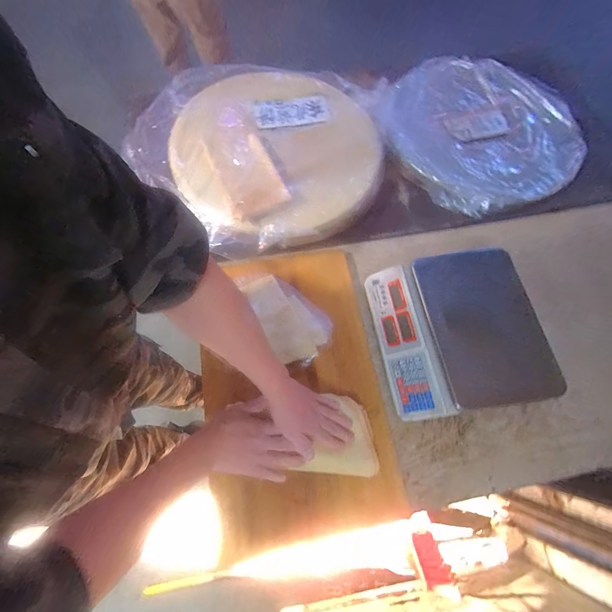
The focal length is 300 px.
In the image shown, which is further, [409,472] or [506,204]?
[506,204]

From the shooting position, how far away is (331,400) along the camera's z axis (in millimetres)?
581

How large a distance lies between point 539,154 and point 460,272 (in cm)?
58.1

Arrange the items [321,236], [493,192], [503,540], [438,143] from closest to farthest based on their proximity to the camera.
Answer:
[321,236] → [493,192] → [438,143] → [503,540]

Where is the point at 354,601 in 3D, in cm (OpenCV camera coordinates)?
(16.1, 98.8, 99.6)

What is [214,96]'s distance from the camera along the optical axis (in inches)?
32.32

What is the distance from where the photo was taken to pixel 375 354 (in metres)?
0.680

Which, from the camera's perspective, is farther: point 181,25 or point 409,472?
point 181,25

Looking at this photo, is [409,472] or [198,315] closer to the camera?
[198,315]

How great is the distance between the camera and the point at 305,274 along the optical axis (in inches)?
28.18

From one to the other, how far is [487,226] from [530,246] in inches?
5.27

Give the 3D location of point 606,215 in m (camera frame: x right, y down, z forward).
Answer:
(0.853, -0.256, 0.844)

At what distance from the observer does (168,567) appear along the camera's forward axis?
114.2cm

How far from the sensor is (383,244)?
2.572 feet

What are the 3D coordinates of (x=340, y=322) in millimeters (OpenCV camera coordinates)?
(78, 37, 674)

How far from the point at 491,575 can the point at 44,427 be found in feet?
4.697

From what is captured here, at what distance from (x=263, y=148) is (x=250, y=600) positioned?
5.508ft

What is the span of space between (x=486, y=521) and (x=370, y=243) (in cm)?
133.4

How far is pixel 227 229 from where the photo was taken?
69.6 cm

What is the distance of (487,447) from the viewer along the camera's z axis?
24.72 inches

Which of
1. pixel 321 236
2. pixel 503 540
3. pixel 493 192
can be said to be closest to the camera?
pixel 321 236

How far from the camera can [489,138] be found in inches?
36.20
